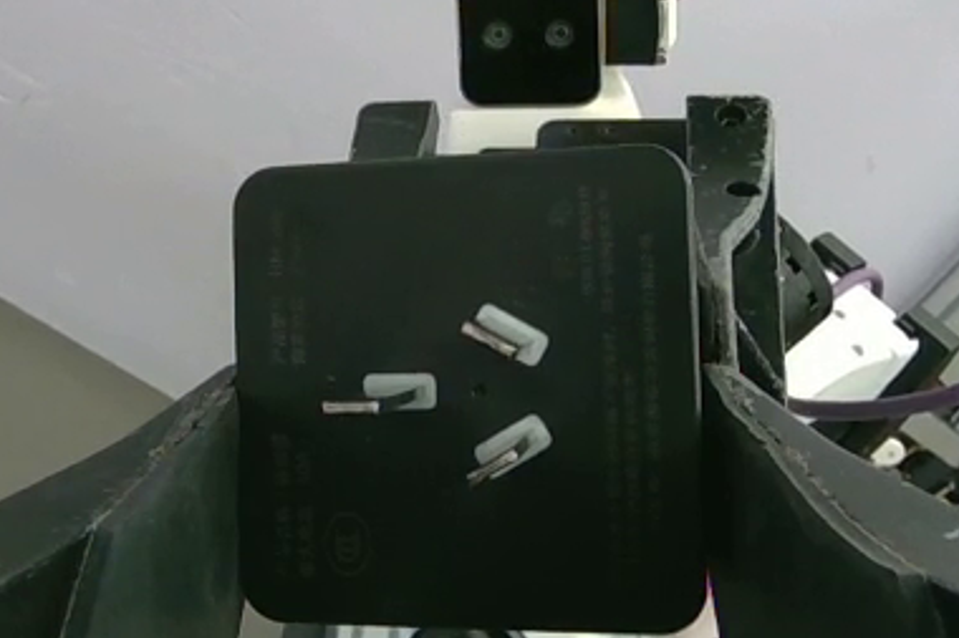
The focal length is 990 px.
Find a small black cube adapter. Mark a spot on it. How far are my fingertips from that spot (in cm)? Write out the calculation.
Where the fingertips would meet: pixel (475, 388), depth ≈ 14.9 cm
Small black cube adapter: pixel (369, 261), depth ≈ 12.6 cm
Forward = object depth - fingertip depth = 12.6 - 14.9 = -2.3 cm
Right of the fingertips ≈ -1.4 cm
Down from the fingertips ≈ -1.9 cm
Distance = √(forward² + right² + down²) = √((-2.3)² + (-1.4)² + (-1.9)²) = 3.3 cm
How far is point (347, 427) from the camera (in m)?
0.126
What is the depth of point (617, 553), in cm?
12.1
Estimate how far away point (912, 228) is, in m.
0.819
